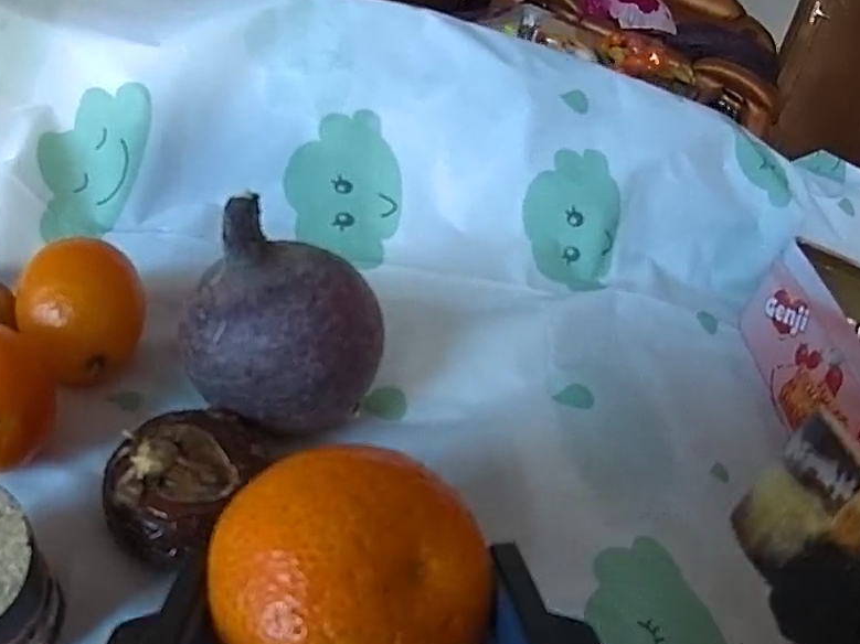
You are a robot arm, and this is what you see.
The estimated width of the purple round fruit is 4.6cm.
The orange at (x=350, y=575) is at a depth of 9.0cm.
